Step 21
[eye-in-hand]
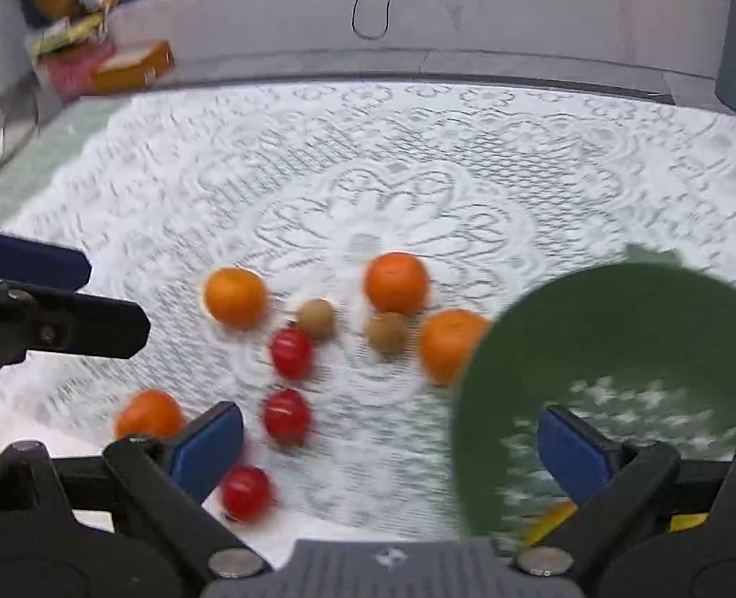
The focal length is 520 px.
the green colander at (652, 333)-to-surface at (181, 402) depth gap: 2.7 inches
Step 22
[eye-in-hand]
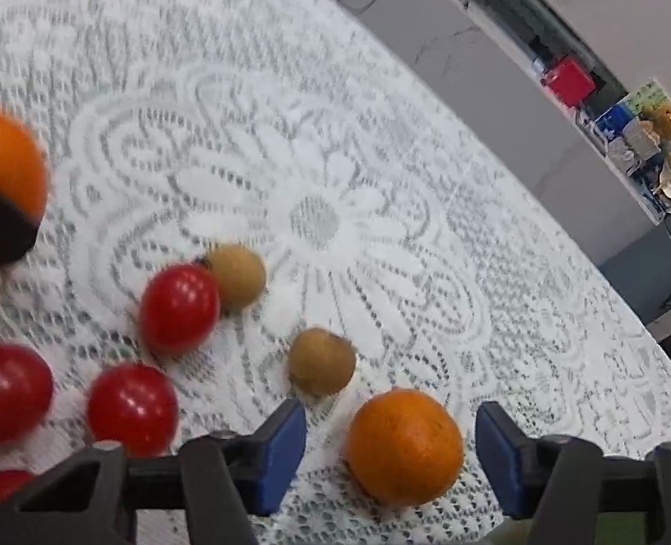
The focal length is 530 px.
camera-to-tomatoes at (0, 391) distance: 4.7 inches
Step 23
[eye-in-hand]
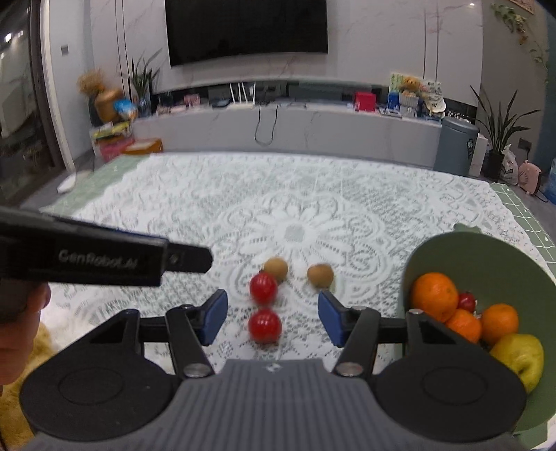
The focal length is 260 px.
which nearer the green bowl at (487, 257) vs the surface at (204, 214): The green bowl at (487, 257)
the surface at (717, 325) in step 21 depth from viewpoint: 9.3 inches
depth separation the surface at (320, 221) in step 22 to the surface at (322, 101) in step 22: 3.2 inches
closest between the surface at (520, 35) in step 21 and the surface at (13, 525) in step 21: The surface at (13, 525) in step 21
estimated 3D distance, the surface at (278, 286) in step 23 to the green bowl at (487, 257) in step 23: 8.8 inches
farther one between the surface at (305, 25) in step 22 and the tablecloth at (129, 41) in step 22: The surface at (305, 25) in step 22
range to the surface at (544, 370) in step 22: 13.2 inches
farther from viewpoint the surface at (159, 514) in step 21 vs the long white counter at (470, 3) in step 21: The long white counter at (470, 3) in step 21
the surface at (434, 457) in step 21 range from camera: 11.0 inches
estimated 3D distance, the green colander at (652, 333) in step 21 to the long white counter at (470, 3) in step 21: 61.8 inches
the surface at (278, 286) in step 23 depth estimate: 10.0 inches
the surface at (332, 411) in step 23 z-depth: 1.6 inches
